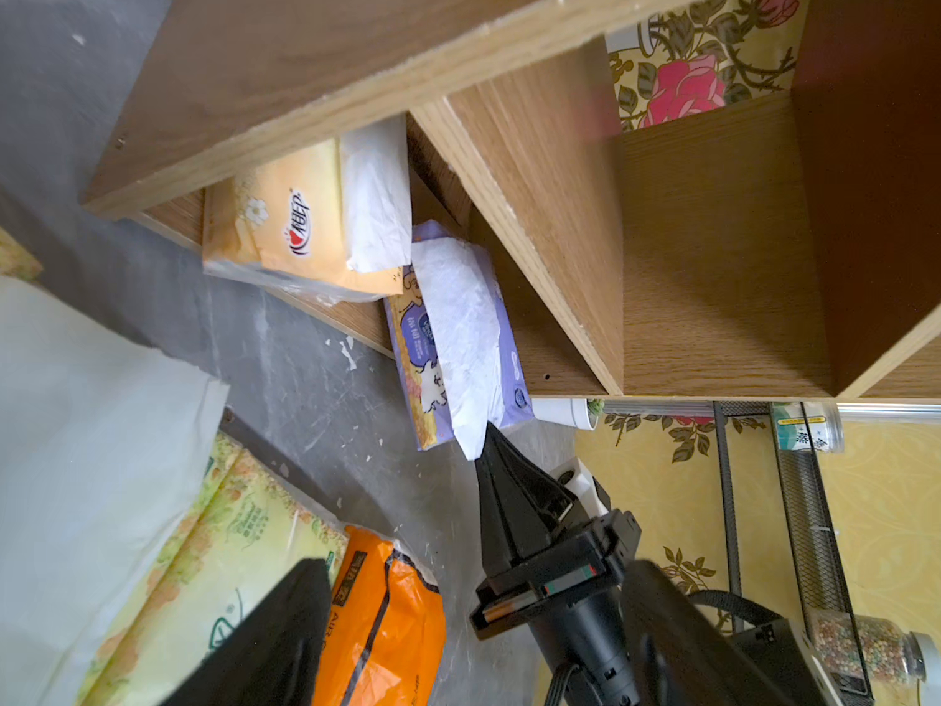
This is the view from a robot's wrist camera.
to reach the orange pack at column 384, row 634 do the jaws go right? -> No.
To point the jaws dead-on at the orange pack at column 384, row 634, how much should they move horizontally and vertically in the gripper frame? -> 0.044 m to the left, then 0.139 m down.
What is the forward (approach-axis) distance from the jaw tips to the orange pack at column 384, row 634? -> 0.071 m.
